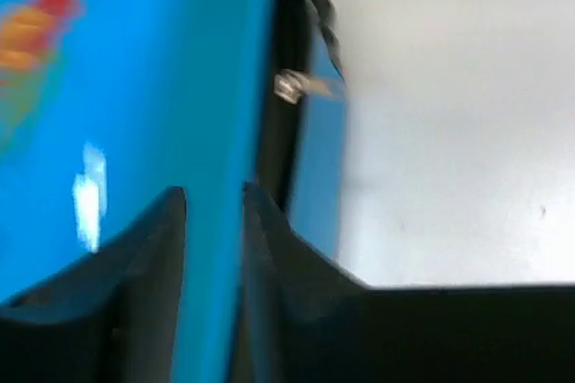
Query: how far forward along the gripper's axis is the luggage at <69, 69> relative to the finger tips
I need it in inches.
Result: approximately 4.2 inches
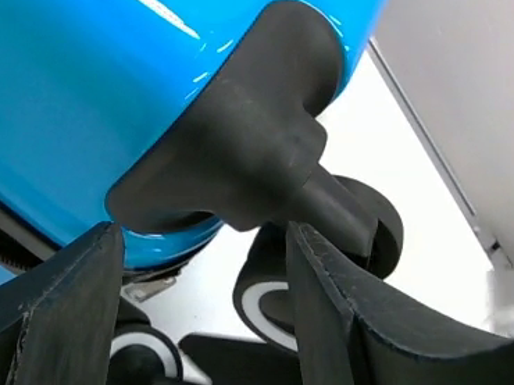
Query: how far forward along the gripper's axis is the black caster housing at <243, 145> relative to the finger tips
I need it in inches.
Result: approximately 1.0 inches
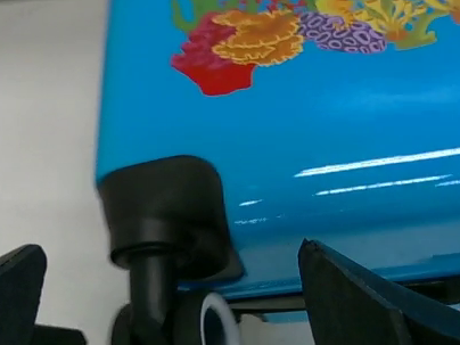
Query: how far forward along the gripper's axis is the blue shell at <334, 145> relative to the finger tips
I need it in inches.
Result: approximately 2.5 inches
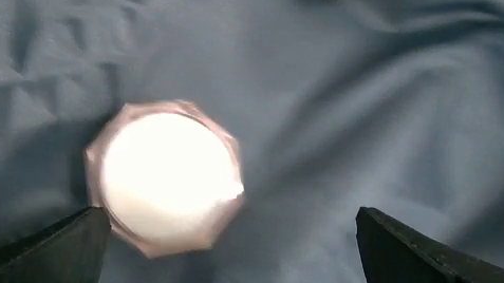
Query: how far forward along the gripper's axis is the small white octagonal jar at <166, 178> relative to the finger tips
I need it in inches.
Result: approximately 0.9 inches
